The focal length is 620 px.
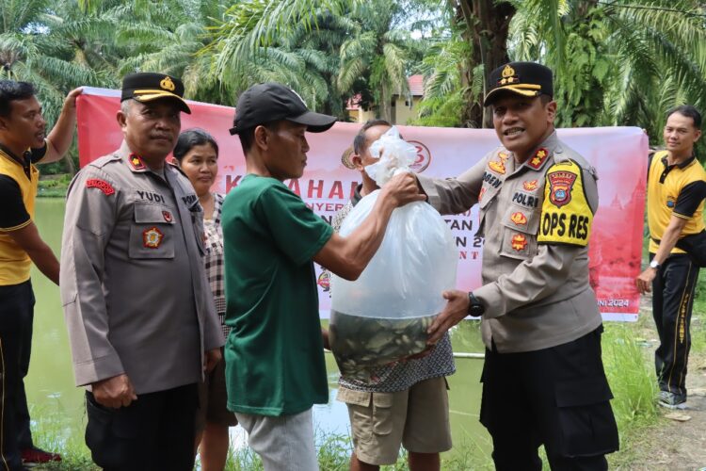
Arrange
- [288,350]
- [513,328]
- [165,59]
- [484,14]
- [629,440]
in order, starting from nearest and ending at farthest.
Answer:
[288,350]
[513,328]
[629,440]
[484,14]
[165,59]

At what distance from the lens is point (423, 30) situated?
3122cm

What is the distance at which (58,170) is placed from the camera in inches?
1203

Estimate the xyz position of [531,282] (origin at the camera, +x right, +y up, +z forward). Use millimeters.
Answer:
(579, -151, 2021)

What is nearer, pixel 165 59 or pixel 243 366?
pixel 243 366

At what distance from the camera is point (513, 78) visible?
212 centimetres

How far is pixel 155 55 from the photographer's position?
69.6 feet

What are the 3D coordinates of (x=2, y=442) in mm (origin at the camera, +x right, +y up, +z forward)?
(-1507, -888, 2676)

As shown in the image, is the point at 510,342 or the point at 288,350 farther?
the point at 510,342

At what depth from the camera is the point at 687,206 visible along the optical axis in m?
3.92

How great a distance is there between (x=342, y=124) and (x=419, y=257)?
7.03 ft

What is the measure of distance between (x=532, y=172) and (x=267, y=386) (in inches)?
45.1

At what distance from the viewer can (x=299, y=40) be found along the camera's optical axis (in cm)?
3019

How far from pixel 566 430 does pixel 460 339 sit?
3951mm

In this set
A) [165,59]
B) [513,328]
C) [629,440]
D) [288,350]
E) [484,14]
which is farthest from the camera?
[165,59]

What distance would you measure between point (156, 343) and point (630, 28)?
7.16 metres

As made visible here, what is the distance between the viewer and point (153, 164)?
2.17 metres

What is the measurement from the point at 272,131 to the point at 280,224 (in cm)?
29

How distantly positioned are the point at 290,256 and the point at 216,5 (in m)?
21.6

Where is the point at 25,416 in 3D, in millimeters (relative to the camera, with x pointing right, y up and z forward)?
(-1651, -915, 3143)

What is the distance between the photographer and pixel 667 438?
138 inches

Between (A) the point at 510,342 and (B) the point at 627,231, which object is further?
(B) the point at 627,231

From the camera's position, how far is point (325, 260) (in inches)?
69.6
